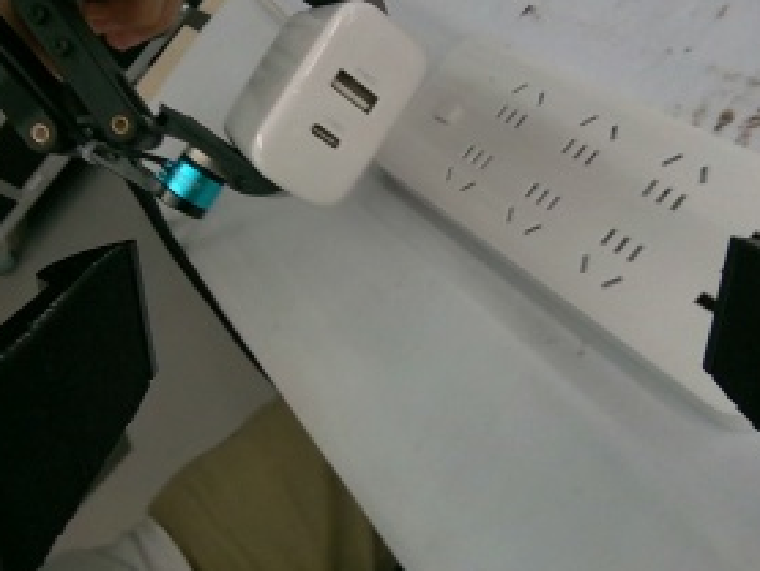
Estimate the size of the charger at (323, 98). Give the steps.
True span ≈ 4.6 cm
Edges: (270, 178), (381, 12)
Span in the image = √((381 - 270)² + (178 - 12)²) = 200 px
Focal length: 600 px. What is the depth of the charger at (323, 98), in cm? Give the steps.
Distance = focal length × true span / span in the image = 600 × 4.6 / 200 = 13.8 cm
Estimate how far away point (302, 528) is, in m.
0.45
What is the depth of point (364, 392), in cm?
30.1
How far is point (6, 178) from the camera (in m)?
2.16
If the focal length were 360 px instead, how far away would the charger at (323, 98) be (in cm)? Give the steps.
Distance = focal length × true span / span in the image = 360 × 4.6 / 200 = 8.3 cm
